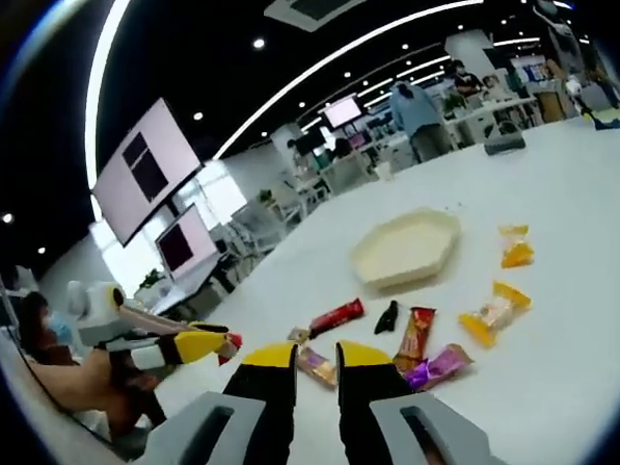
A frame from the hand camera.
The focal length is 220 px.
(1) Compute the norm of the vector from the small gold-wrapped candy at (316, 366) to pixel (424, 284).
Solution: 19 centimetres
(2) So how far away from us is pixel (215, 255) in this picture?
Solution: 80 centimetres
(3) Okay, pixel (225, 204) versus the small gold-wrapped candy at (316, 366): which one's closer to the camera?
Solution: The small gold-wrapped candy at (316, 366)
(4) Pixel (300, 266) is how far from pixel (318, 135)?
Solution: 360 centimetres
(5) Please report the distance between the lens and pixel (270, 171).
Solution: 536 centimetres
